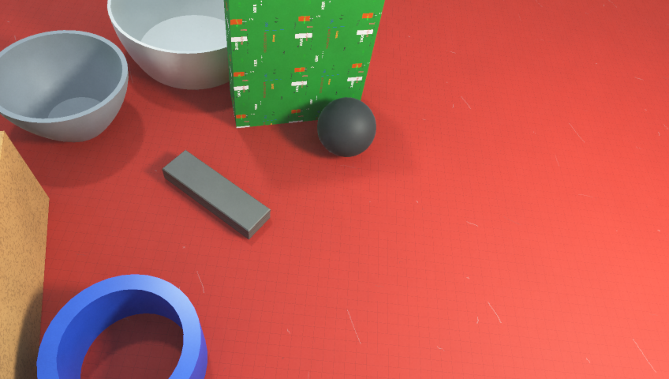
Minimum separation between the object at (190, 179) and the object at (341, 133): 0.083 metres
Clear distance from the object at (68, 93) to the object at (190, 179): 0.063 metres
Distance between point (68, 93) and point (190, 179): 0.162 metres
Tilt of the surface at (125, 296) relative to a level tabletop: 90 degrees
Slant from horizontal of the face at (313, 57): 90 degrees
